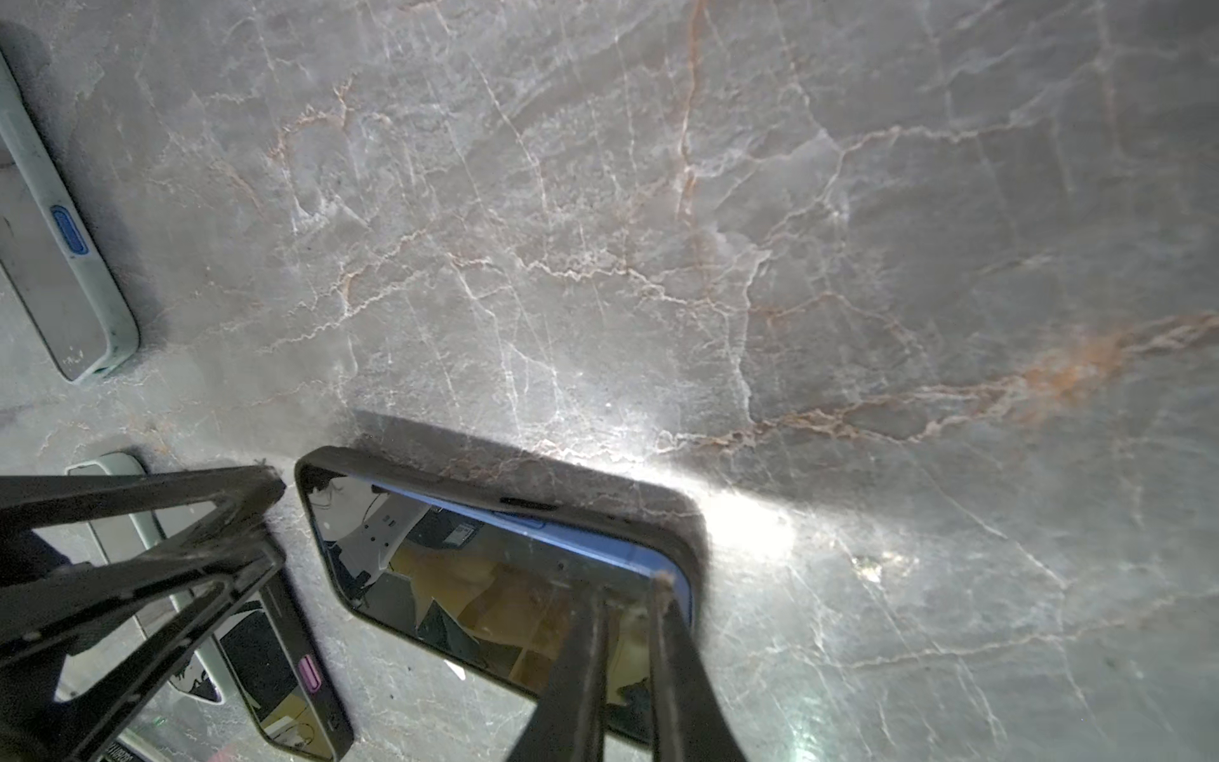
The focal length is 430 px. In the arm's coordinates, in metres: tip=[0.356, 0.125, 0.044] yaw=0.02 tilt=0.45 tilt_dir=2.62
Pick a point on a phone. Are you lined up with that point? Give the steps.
Phone: at (472, 569)
Going straight down, the gripper lands at: (654, 545)
Gap right in the picture ≈ -0.061 m
Gap up in the picture ≈ -0.024 m
Picture right, in the arm's axes = (cos(yaw), sin(yaw)) = (cos(0.02), sin(0.02)) = (1.000, 0.020)
Picture up, in the arm's axes = (-sin(yaw), cos(yaw)) = (-0.020, 1.000)
Move = gap right × picture right + gap up × picture up = -0.061 × (1.000, 0.020) + (-0.024) × (-0.020, 1.000) = (-0.061, -0.025) m
Goal = tip + move = (0.356, 0.125) + (-0.061, -0.025) = (0.295, 0.100) m
Distance to move = √((-0.061)² + (-0.025)²) = 0.066 m
Lined up (within 0.02 m)? 0.066 ≥ 0.02, so no
